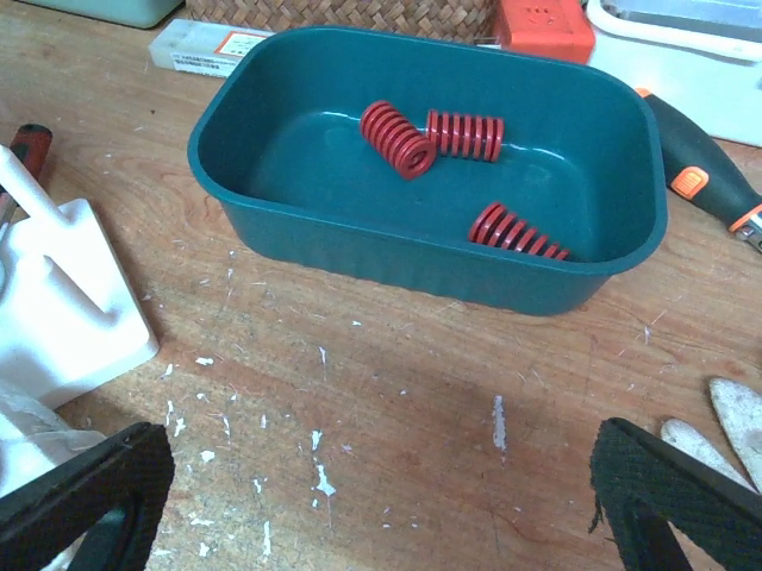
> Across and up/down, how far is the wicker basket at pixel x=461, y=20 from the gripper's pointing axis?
right: 5.6 cm, up: 9.3 cm
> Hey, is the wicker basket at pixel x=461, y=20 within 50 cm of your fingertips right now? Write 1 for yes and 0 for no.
1
